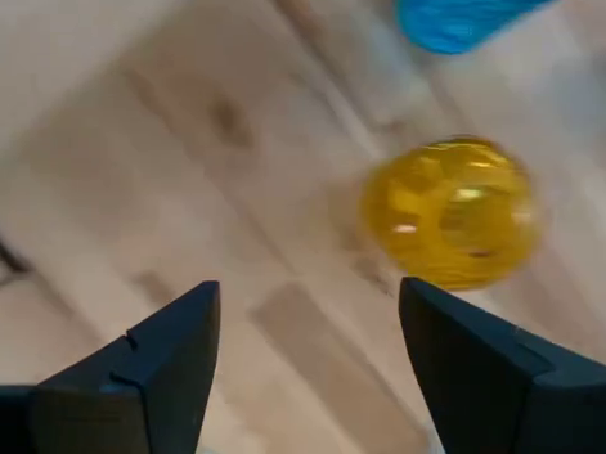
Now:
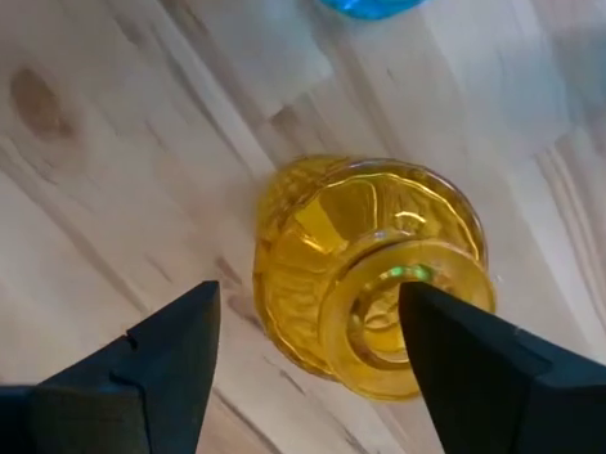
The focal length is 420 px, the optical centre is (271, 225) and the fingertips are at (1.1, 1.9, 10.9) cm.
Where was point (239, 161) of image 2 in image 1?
[364, 157]
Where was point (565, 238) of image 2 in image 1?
out of view
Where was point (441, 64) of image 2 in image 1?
[506, 82]
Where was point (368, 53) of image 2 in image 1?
[451, 77]
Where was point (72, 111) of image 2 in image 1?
[248, 127]
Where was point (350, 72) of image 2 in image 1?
[439, 91]
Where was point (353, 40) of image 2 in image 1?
[439, 69]
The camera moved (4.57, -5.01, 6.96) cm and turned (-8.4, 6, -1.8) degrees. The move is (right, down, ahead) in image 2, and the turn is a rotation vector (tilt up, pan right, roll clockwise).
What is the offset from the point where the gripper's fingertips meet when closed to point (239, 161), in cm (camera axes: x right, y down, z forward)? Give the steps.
In image 1: (364, 157)
Lens distortion: small
Corrected for the turn = (364, 157) rotated by (8.4, -6, 1.8) degrees = (324, 96)
Disparity in x = 324 - 239 = 85 px
Pixels from centre = 324 - 271 = 53 px
Depth = (focal length * move right - pixels from centre * move ahead) / disparity = (420 * 4.57 - 53 * 6.96) / 85 = (1919.4 - 368.88) / 85 = 1550.52 / 85 = 18.2 cm
Right of the camera = (x - centre x) * depth / focal length = (239 - 271) * 18.2 / 420 = -1.4 cm
Down from the camera = (y - centre y) * depth / focal length = (161 - 225) * 18.2 / 420 = -2.8 cm
From the fingertips = (right, down, depth) - fingertips = (-1.4, -2.8, 18.2) - (1.1, 1.9, 10.9) = (-2.5, -4.7, 7.3) cm
Between the fingers? no
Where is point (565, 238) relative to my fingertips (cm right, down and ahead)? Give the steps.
In image 1: out of view, so can't triangulate
Depth by eye: about 21.6 cm
Right of the camera: about 15.3 cm
Down from the camera: about 0.7 cm
From the fingertips = (right, down, depth) - fingertips = (15.3, 0.7, 21.6) - (1.1, 1.9, 10.9) = (14.2, -1.2, 10.7) cm
Between the fingers? no
